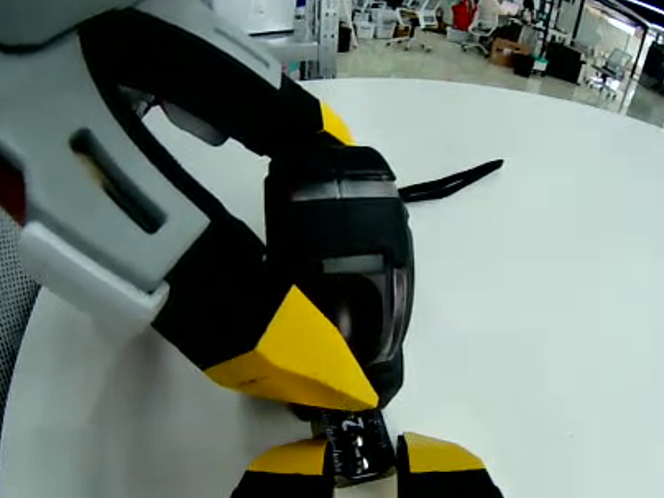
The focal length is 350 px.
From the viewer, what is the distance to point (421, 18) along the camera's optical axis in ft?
11.31

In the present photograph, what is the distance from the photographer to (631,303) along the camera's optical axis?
0.537ft

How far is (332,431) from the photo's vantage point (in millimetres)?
108

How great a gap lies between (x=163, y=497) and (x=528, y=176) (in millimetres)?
334

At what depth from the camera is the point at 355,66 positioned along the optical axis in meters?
2.95

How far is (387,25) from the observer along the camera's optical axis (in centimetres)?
362.1

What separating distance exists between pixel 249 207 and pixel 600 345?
0.772 feet

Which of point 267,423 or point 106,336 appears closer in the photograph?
point 267,423

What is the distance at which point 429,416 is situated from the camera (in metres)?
0.13

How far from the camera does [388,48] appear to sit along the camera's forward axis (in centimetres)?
360.1

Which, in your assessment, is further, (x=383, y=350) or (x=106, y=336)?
(x=106, y=336)

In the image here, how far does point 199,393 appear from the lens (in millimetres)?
136

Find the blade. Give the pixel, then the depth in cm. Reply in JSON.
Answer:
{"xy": [360, 446], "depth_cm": 10.4}

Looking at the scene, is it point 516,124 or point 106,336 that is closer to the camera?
point 106,336

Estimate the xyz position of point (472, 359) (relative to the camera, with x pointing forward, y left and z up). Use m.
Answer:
(0.146, -0.065, -0.051)

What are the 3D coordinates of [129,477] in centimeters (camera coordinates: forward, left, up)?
(10.5, 8.9, -9.3)

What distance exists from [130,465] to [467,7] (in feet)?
16.16

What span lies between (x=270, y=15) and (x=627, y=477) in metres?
1.18
